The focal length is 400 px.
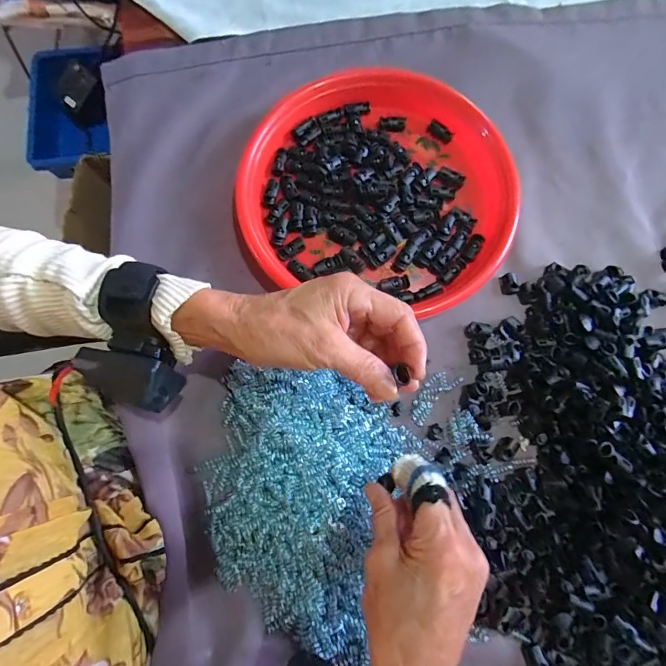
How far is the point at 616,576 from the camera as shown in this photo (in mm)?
304

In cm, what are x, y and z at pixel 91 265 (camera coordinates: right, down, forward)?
(-15.6, -4.4, 25.9)

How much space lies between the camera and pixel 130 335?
263mm

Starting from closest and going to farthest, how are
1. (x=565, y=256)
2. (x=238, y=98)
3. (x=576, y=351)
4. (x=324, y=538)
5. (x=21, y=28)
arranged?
(x=324, y=538) < (x=576, y=351) < (x=565, y=256) < (x=238, y=98) < (x=21, y=28)

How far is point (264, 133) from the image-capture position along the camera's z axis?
387mm

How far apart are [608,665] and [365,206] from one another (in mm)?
414

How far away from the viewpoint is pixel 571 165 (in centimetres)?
40.9

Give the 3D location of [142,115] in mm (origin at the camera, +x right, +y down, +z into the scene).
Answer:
(-197, -225, 414)

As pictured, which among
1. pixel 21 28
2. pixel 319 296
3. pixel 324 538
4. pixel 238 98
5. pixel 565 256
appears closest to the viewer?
pixel 319 296

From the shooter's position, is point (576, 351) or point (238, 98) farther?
point (238, 98)

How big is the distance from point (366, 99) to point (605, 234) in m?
0.274

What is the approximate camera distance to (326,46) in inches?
17.21

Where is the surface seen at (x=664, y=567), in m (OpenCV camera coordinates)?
(0.246, 0.174, 0.297)

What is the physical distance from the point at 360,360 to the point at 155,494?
7.96 inches

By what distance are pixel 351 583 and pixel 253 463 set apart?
0.116 m

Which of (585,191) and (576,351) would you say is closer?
(576,351)

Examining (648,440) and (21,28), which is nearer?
(648,440)

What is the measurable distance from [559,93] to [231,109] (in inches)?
13.64

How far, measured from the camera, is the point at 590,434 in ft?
1.058

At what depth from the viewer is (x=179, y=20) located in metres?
0.435

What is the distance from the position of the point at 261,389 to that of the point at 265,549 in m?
0.124

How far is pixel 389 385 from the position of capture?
9.75 inches

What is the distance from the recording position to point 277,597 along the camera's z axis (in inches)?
12.30
